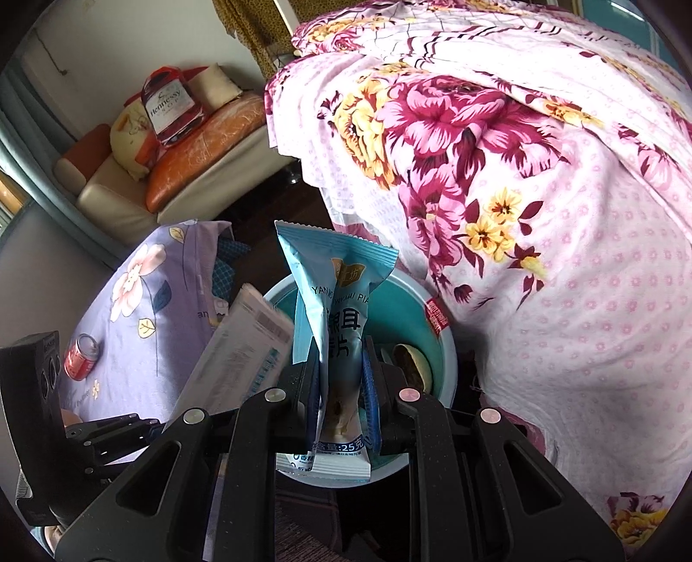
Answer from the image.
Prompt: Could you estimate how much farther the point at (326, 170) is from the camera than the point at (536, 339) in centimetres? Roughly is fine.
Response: about 22 centimetres

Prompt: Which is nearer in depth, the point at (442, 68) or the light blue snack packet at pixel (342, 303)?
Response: the light blue snack packet at pixel (342, 303)

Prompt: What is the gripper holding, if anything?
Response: It is holding a light blue packet with printed writing on it.

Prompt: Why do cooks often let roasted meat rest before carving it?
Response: Resting lets the juices settle back into the meat so that less runs out when it is cut.

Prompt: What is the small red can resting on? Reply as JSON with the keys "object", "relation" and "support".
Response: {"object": "red can", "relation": "on", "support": "purple floral cloth"}

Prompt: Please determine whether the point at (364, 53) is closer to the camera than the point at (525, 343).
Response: no

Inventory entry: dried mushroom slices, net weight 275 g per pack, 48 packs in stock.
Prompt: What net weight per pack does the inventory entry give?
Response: 275 g per pack

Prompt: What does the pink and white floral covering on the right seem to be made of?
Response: It seems to be made of soft woven fabric.

